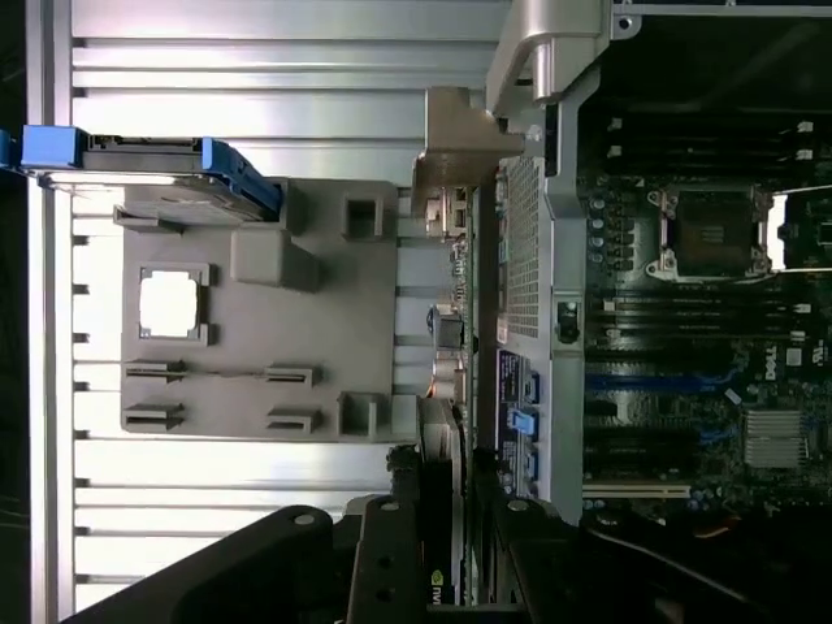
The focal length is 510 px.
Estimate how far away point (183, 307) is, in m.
0.392
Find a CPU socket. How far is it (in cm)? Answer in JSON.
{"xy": [711, 226], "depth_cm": 39.2}
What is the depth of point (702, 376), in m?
0.396
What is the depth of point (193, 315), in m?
0.392
